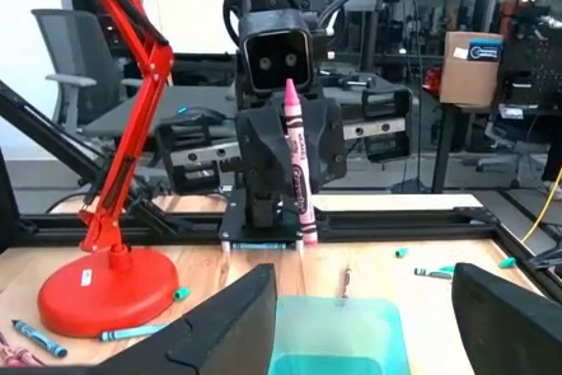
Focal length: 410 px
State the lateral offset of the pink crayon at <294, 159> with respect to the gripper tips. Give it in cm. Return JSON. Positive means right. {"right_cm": -3.2}
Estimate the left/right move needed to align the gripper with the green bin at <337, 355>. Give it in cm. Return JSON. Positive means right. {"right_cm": -0.6}
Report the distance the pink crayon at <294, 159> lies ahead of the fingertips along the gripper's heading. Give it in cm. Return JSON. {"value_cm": 13.1}
